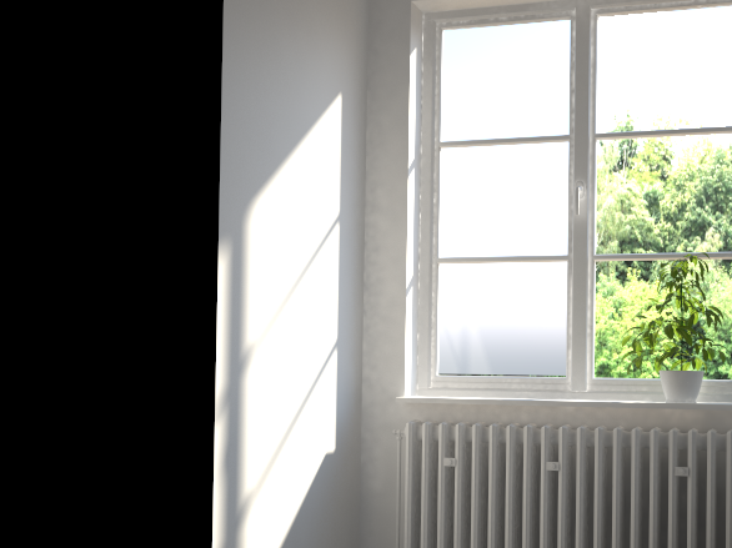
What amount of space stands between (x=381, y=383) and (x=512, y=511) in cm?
73

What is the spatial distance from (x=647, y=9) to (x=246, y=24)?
1.63m

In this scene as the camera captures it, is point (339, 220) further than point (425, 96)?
No

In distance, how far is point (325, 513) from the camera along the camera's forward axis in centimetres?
394

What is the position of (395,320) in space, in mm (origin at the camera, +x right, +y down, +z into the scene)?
(114, 179, 4272)

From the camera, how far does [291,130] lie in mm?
3743

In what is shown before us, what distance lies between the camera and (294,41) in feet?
12.4

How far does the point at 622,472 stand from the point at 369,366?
3.48 ft

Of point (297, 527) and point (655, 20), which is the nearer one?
point (297, 527)

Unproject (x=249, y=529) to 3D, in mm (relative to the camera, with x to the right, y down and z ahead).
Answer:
(-361, 790, 3395)

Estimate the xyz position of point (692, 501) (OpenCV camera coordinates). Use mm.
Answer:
(1106, 769, 3662)

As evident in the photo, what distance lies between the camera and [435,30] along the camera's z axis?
4.49 metres

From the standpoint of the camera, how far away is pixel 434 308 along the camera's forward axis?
440 cm

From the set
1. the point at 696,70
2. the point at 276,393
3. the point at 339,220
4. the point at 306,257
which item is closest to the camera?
the point at 276,393

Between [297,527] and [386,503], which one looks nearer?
[297,527]

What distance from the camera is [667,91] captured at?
12358mm

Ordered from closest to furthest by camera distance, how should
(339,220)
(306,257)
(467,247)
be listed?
(306,257) < (339,220) < (467,247)

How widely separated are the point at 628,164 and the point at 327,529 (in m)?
9.11

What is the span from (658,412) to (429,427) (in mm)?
830

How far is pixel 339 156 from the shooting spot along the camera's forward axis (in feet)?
13.5

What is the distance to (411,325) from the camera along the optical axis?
432cm

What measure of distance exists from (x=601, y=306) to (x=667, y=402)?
27.6 ft

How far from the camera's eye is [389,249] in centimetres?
431
